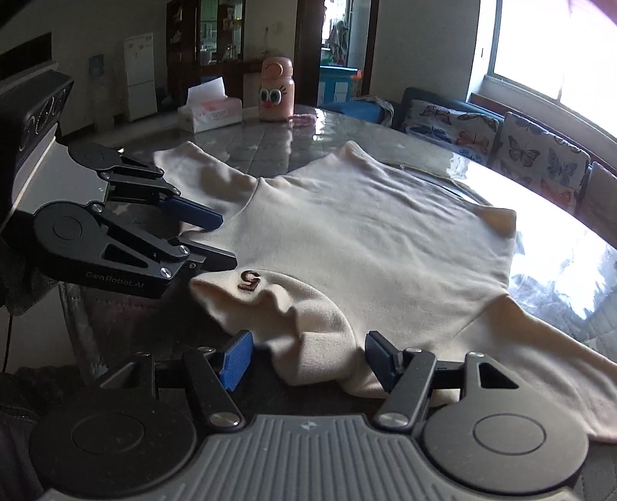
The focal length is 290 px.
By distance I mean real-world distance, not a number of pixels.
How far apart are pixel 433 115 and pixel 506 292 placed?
1.756 meters

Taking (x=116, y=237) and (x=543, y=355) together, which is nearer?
(x=116, y=237)

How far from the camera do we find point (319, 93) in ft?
9.636

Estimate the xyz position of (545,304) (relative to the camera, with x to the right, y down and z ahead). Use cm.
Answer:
(23.4, 3.6, 21.1)

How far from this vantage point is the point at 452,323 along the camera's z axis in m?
0.180

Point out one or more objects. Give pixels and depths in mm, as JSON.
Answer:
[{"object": "tissue box", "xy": [210, 110], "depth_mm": 502}, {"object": "collar roll", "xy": [316, 347], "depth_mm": 150}]

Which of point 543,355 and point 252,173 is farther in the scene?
point 252,173

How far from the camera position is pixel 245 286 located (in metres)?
0.188

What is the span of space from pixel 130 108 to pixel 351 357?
491.9 cm

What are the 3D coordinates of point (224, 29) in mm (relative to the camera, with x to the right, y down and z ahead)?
(-1103, -3117, 2648)

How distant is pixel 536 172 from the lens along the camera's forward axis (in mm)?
1179

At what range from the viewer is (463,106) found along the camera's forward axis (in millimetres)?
1449

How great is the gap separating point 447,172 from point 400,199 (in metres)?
0.181

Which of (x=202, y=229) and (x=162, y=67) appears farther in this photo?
(x=162, y=67)

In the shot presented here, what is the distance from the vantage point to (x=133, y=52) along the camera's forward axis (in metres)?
2.806

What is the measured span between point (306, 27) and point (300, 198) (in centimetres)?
278.1

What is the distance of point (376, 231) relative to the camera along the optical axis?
0.277 metres

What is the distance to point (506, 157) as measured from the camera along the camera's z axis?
1.297 m
